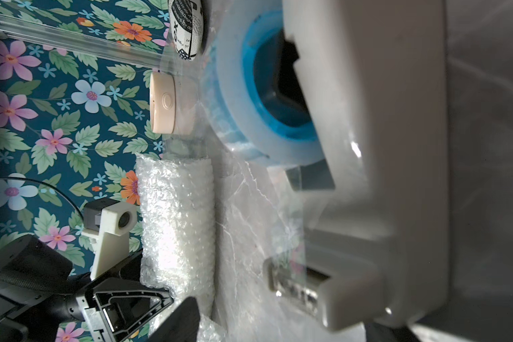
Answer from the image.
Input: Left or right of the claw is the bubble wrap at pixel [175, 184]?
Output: Left.
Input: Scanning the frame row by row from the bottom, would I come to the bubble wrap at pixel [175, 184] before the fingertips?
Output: No.
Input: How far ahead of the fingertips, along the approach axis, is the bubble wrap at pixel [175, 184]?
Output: The bubble wrap at pixel [175, 184]: 5.2 in.
